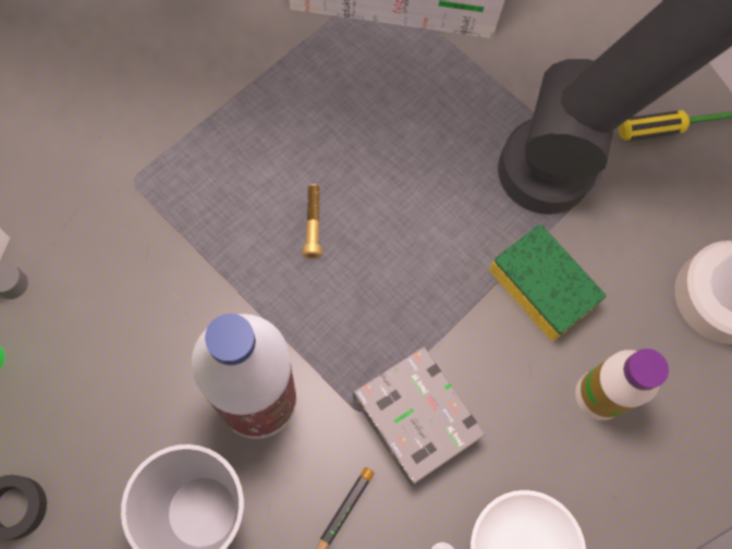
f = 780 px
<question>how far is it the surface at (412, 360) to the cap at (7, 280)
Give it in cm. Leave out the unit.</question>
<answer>36.1</answer>
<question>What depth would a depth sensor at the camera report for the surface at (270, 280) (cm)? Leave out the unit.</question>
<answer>71.5</answer>
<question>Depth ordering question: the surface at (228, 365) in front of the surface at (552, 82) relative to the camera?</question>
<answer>Yes</answer>
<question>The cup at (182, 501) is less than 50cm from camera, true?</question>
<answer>No</answer>
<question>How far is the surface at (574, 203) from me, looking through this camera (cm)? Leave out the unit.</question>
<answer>73.7</answer>
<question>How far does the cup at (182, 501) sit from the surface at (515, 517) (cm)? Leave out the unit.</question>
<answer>27.7</answer>
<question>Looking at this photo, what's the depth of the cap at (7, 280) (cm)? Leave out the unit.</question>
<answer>68.2</answer>
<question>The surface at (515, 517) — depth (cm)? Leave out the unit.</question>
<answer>65.3</answer>
